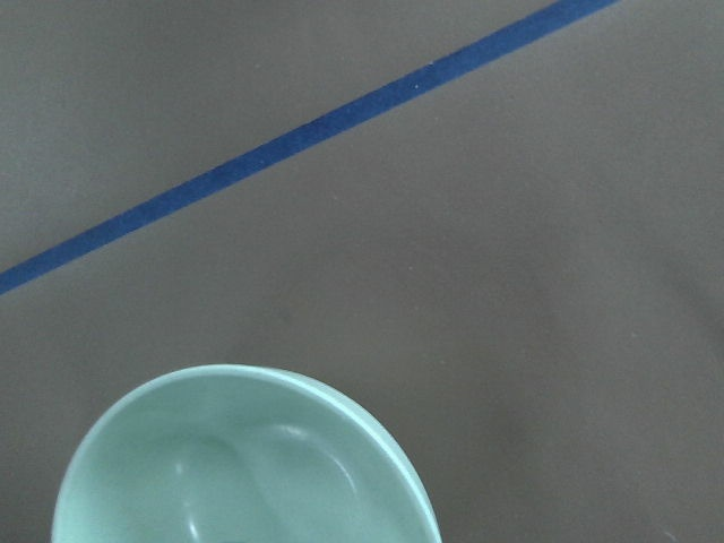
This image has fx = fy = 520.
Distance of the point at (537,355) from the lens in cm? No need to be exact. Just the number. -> 19
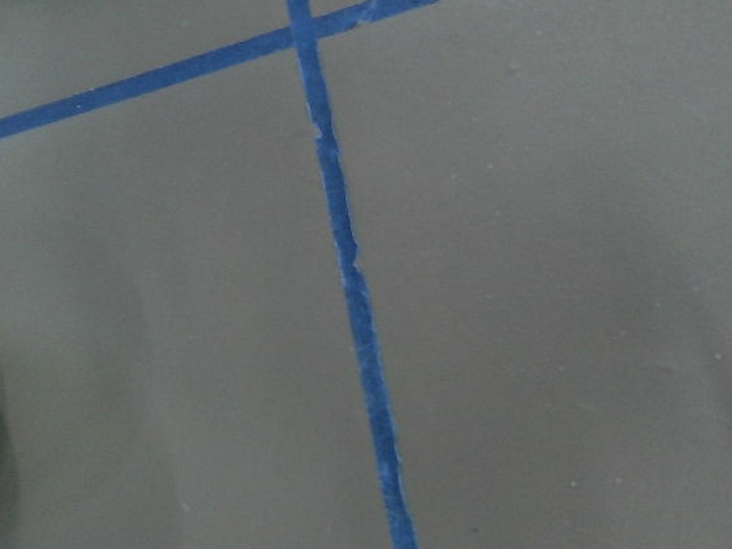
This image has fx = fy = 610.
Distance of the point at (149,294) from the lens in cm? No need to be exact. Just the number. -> 27
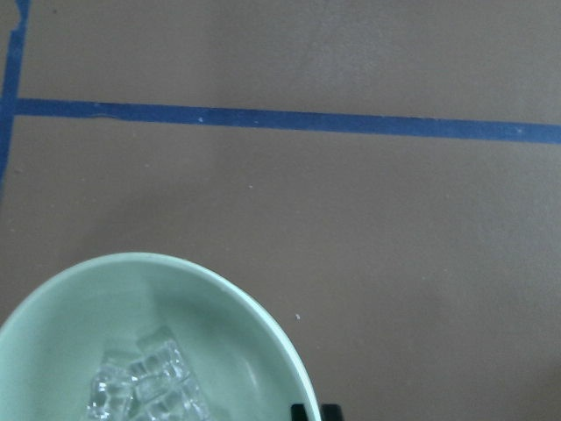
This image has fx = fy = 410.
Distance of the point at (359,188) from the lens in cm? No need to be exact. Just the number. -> 21
